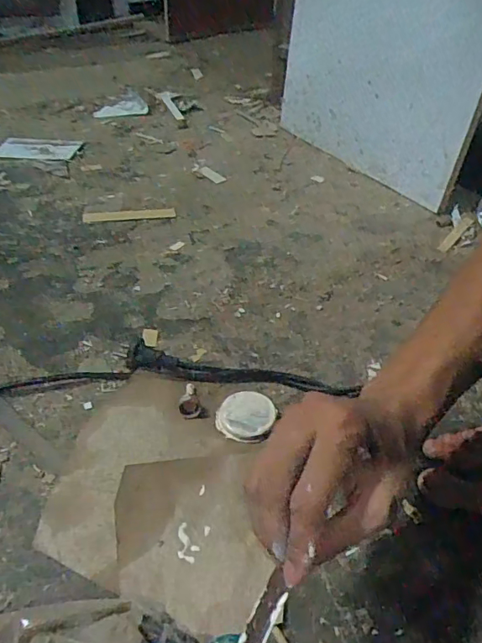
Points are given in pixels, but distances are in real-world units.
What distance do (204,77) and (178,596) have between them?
1.205 m

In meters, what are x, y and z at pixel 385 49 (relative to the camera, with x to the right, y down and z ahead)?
(0.232, -0.437, 0.788)

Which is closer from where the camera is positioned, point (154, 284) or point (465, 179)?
point (154, 284)

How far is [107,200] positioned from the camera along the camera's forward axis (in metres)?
0.753

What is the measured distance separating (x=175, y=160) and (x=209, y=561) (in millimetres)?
679

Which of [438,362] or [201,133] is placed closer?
[438,362]

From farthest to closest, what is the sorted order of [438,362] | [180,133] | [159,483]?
[180,133] > [159,483] > [438,362]

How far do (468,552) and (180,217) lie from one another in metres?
0.550

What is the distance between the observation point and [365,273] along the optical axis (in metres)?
0.676

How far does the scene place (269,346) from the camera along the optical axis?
56.4 centimetres

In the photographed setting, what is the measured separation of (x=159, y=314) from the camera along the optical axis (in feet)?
1.914

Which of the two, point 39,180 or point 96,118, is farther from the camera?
point 96,118

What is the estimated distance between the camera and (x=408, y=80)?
2.581 ft

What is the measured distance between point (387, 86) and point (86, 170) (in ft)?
1.672

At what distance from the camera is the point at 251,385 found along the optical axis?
0.522 m

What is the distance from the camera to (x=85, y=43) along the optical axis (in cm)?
123.5

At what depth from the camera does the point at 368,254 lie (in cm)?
70.5

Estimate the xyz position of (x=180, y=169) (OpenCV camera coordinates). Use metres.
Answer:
(-0.105, -0.261, 0.846)

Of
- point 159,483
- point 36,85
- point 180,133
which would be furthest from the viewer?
point 36,85

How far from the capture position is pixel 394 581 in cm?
38.2

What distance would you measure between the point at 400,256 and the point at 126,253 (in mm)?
389

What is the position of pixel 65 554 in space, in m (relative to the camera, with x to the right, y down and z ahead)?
(-0.137, 0.182, 0.383)

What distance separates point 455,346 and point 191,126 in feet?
2.655
